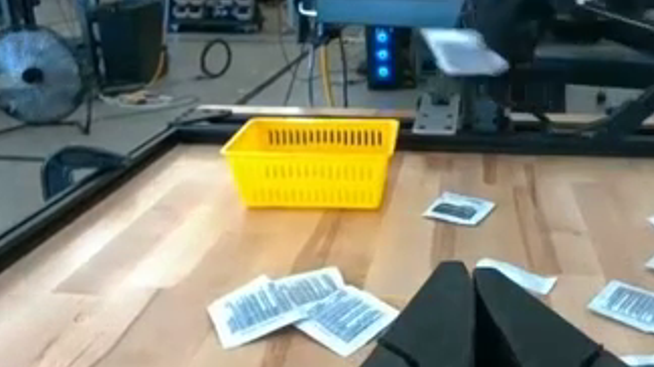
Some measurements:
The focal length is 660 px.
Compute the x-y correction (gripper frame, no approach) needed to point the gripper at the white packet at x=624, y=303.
right: 0.129 m, then down: 0.174 m
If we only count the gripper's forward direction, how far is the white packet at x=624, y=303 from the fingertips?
0.289 m
